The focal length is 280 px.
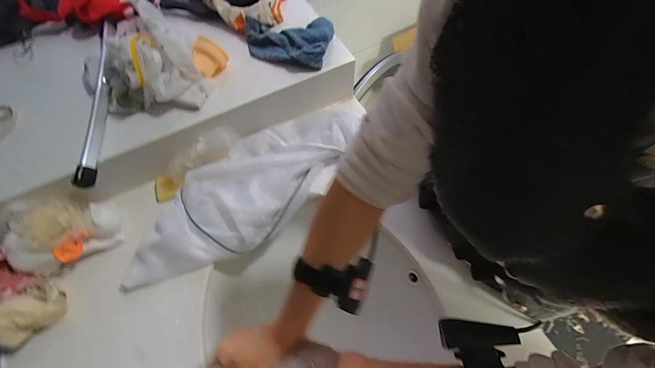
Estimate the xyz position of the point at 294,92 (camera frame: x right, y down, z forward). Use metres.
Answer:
(-0.062, -0.171, 0.524)

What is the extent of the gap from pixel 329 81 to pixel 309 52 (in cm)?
6.7

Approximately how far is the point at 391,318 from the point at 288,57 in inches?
19.82

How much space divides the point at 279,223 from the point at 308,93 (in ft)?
0.84

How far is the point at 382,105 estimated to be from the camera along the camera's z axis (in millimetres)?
269

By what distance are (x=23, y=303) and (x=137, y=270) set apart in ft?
0.47

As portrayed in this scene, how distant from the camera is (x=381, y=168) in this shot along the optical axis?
0.914ft

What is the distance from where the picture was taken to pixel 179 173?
495mm

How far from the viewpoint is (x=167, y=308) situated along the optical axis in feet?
1.41

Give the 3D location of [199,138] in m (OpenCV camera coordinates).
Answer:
(-0.226, -0.080, 0.491)

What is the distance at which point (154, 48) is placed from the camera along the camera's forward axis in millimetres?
444

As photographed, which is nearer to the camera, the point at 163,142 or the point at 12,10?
the point at 163,142

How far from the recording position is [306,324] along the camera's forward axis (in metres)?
0.34

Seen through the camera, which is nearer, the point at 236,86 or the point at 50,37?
the point at 236,86

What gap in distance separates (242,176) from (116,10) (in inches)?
19.00

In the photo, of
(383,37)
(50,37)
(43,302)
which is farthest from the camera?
(383,37)

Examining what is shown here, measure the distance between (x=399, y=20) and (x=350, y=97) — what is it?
1.13 m

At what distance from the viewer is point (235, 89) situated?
1.616 ft

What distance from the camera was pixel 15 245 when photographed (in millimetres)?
405

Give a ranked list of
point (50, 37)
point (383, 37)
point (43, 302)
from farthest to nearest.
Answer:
point (383, 37) > point (50, 37) > point (43, 302)

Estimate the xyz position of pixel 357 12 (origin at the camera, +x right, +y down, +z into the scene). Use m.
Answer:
(0.136, -0.792, 1.287)

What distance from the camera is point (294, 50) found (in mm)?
513
